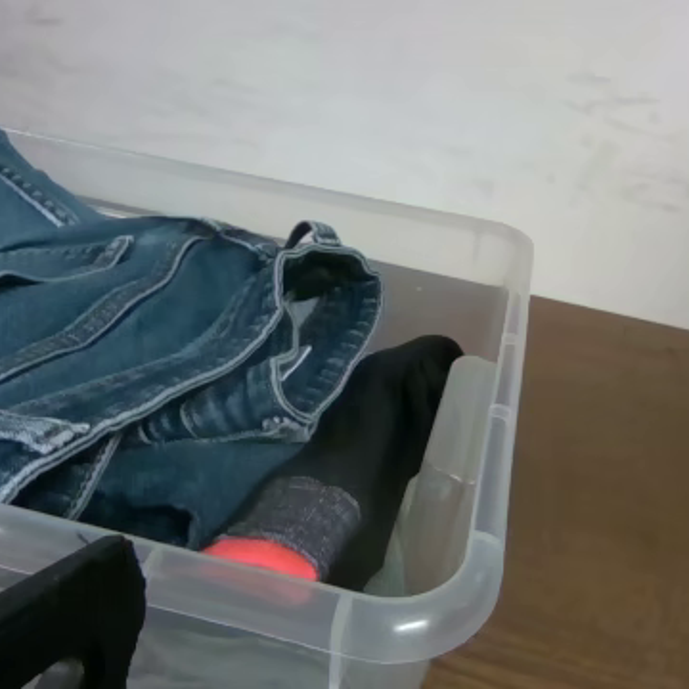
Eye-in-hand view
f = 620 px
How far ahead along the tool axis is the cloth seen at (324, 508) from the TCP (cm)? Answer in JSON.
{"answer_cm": 9.9}
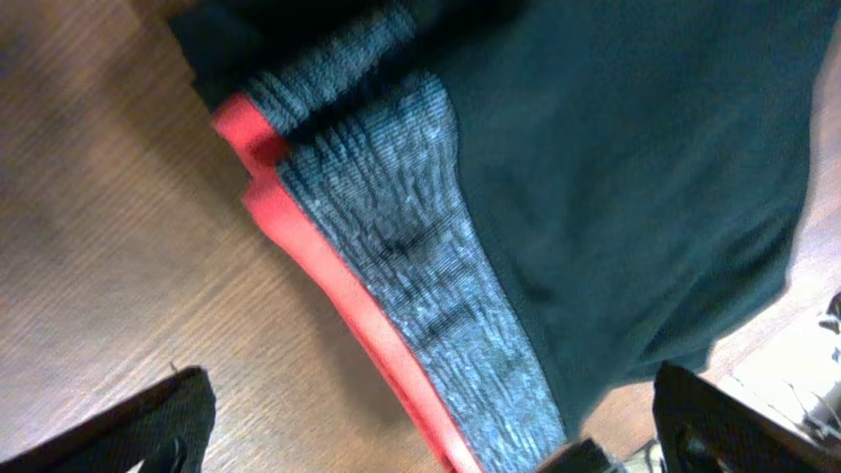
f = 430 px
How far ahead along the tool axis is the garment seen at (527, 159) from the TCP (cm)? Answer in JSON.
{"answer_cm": 7.5}
